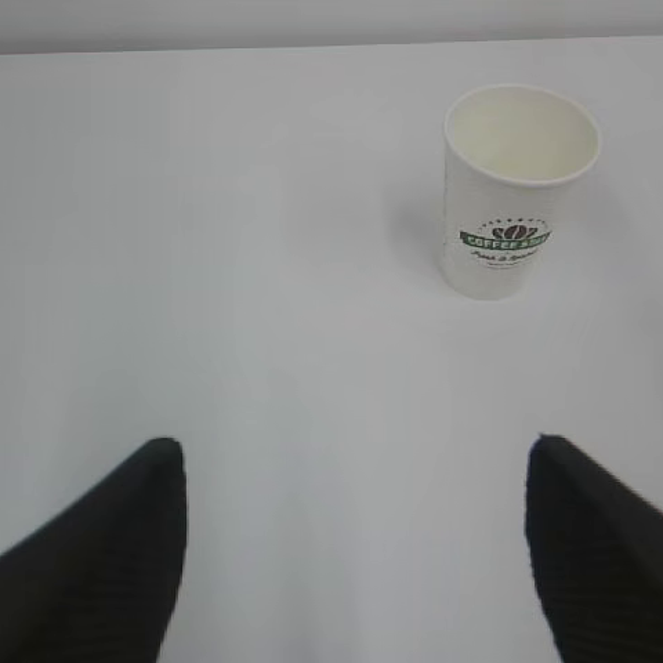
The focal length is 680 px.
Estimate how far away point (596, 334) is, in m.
0.434
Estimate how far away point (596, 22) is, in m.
0.657
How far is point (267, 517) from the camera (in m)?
0.354
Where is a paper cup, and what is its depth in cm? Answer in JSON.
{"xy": [520, 141], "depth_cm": 42.2}
